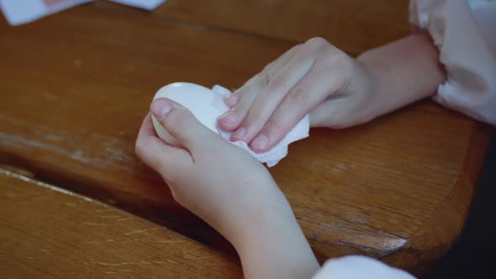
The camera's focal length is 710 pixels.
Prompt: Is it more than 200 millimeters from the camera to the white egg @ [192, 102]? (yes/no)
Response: Yes

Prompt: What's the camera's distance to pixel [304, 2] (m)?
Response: 0.649 meters

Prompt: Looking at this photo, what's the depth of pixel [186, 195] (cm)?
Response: 44.8 centimeters

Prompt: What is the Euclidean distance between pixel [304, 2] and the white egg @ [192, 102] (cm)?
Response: 22.5 centimeters

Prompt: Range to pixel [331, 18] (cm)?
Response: 62.1 centimeters

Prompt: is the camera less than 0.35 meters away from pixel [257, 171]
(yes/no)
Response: No

